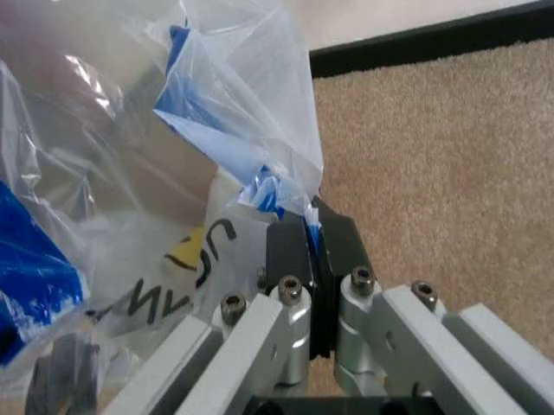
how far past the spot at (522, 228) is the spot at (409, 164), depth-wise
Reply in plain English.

3.4in more distance.

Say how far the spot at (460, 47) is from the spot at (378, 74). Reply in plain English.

approx 5.1in

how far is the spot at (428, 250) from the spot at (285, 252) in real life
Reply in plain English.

The distance is about 13.9in.

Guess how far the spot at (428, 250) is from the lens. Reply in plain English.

I'd estimate 15.1in.

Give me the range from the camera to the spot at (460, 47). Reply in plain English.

17.9in, roughly.

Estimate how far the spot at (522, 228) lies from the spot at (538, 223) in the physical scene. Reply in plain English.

0.7in or so.

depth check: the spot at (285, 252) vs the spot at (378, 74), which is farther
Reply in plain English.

The farther one is the spot at (378, 74).

